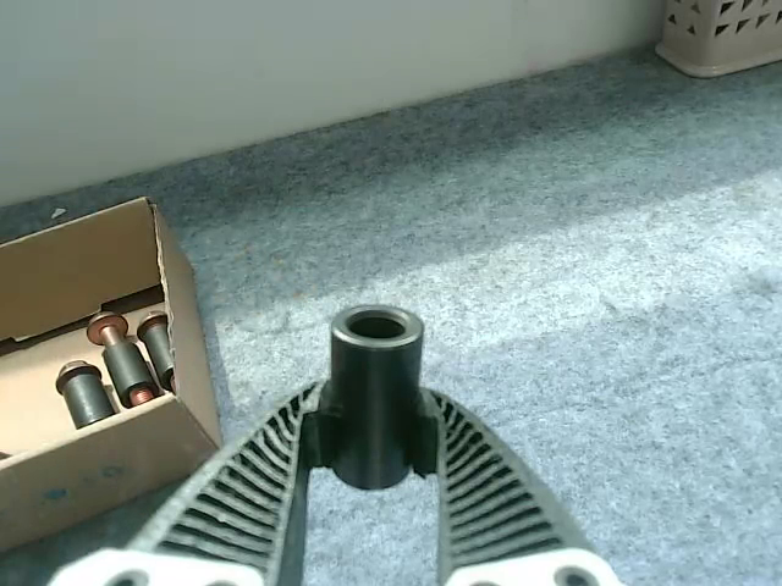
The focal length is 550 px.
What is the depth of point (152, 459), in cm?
23.1
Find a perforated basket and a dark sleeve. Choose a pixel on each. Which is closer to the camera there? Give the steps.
Perforated basket: at (727, 29), depth ≈ 39.9 cm
Dark sleeve: at (375, 391), depth ≈ 11.3 cm
Comparison: 11.3 < 39.9
Closer to the camera: dark sleeve
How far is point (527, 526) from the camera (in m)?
0.09
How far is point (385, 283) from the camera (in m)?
0.32
